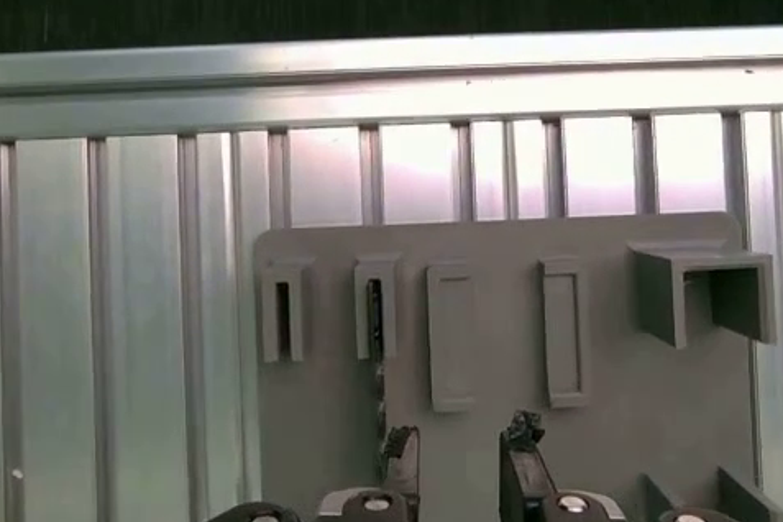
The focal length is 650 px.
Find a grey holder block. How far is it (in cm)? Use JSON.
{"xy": [711, 284], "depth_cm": 27.4}
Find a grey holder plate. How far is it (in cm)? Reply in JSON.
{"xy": [601, 325], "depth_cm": 27.4}
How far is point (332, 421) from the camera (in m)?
0.272
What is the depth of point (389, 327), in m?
0.251
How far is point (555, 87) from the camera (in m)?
0.285
